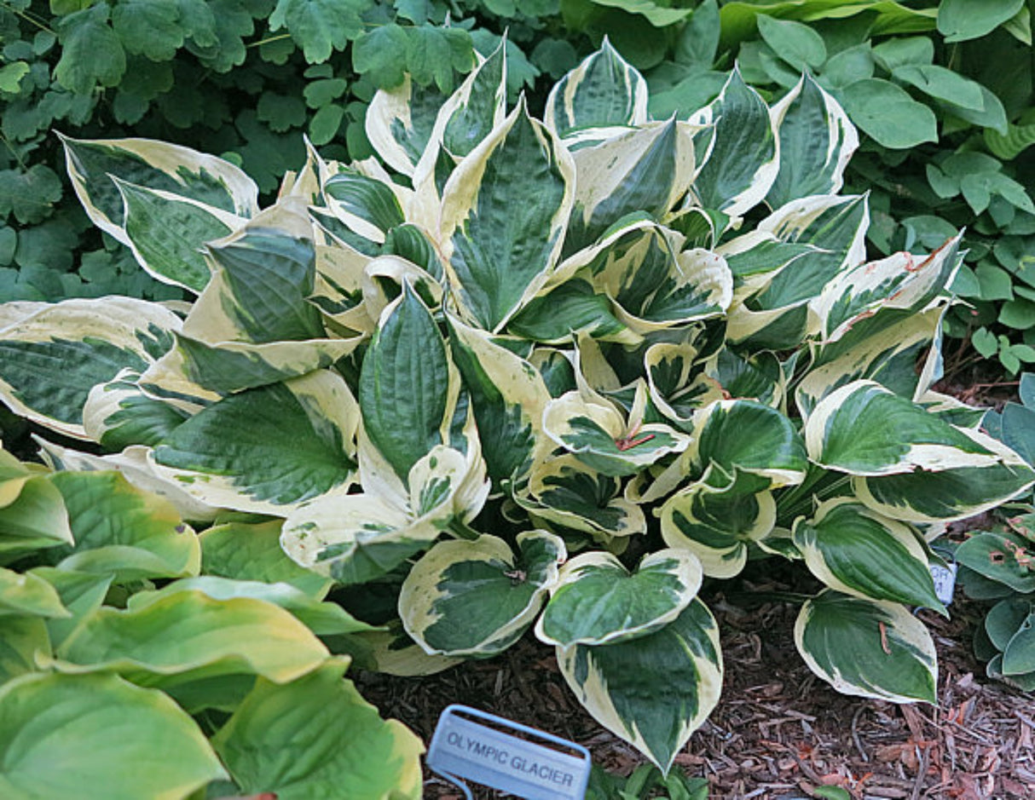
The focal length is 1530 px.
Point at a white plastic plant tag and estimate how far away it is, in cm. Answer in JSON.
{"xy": [506, 756], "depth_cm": 88.6}
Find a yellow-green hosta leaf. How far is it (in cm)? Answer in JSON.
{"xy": [193, 641], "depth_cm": 76.6}
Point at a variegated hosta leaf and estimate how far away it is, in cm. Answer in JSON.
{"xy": [506, 220], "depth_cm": 102.6}
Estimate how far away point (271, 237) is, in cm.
93.5
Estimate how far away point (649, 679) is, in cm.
94.5
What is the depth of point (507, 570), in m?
0.983
